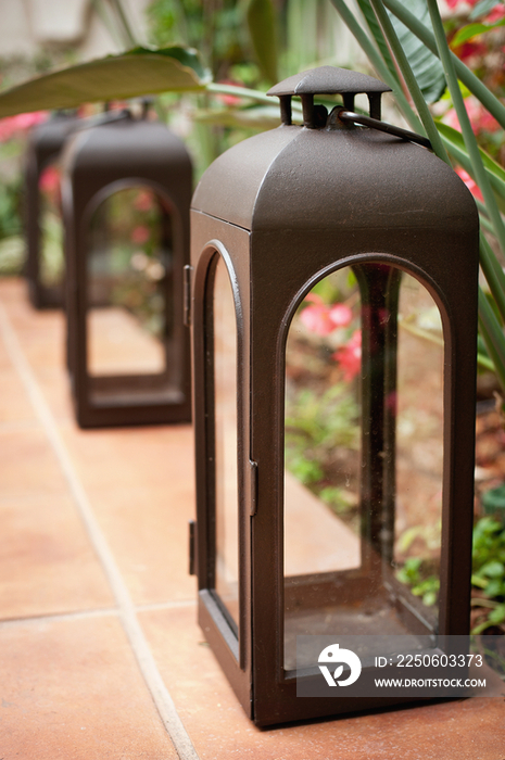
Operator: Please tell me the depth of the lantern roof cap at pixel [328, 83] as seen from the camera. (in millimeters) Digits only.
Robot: 689
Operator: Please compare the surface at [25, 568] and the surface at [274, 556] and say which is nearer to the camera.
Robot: surface at [274, 556]
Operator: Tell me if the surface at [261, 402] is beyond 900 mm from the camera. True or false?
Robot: false
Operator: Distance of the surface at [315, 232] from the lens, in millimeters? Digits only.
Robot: 674
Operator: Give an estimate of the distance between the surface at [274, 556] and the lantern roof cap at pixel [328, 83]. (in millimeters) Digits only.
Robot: 266
